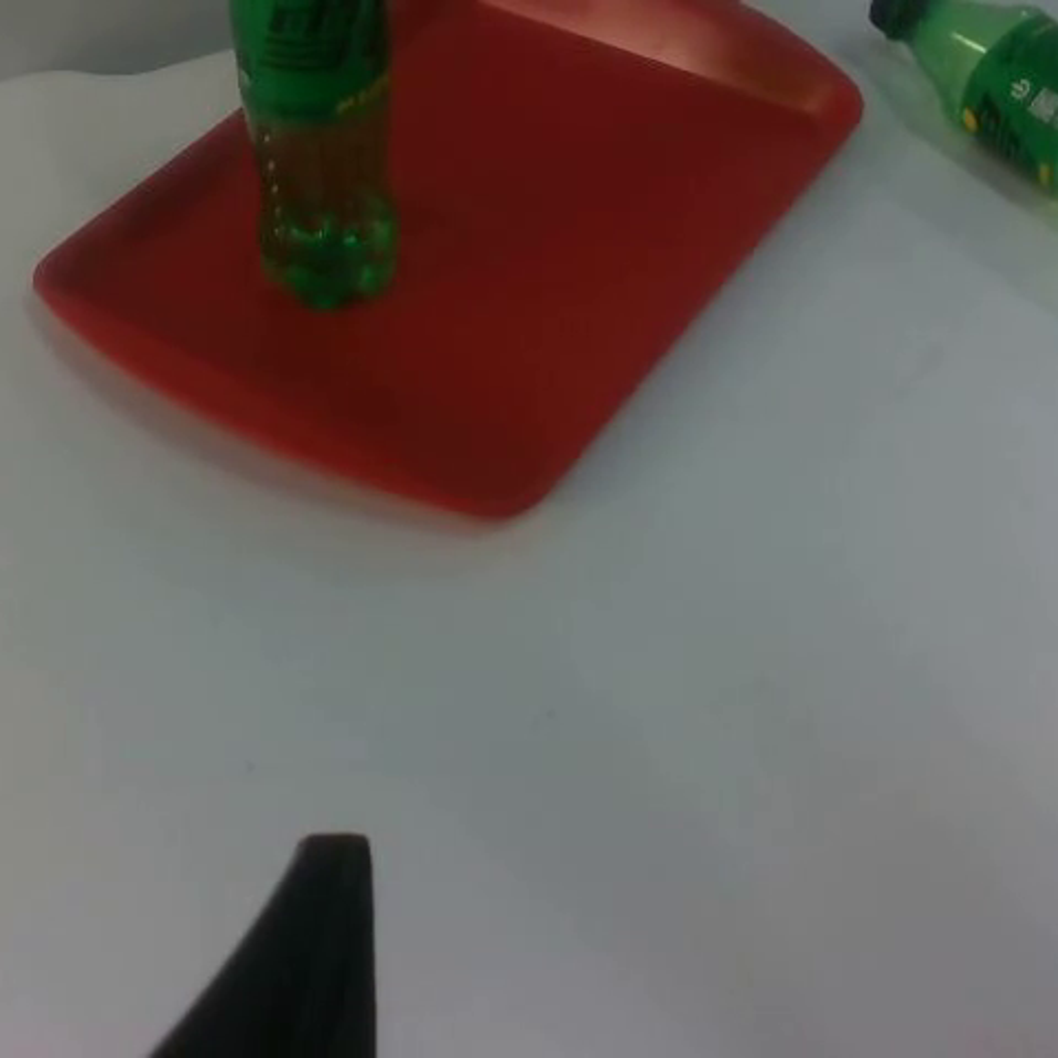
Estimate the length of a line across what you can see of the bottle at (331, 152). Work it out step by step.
Actual size ≈ 5.3 cm
Edges: (257, 155), (387, 150)
Size in the image = √((387 − 257)² + (155 − 150)²) = 130 px
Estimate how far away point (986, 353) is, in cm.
58.1
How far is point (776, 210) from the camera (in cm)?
62.8
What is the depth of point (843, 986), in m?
0.403
